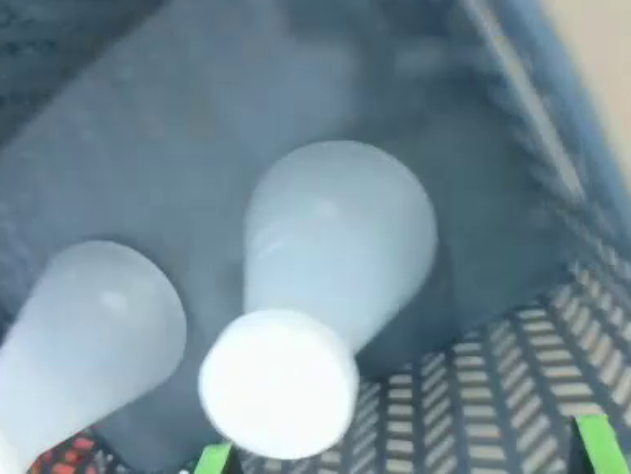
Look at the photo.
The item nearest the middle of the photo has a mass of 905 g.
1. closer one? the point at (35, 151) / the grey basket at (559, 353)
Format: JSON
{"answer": "grey basket at (559, 353)"}
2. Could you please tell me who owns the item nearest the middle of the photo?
I'm sorry, but the photo can't tell me who owns it.
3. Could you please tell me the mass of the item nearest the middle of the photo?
It is 905 g.
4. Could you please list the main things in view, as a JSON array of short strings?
["two pale rounded bottle-like objects", "dark grey basket with slotted sides", "green-tipped gripper fingers"]
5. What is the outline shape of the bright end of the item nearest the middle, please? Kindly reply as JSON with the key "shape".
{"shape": "round"}
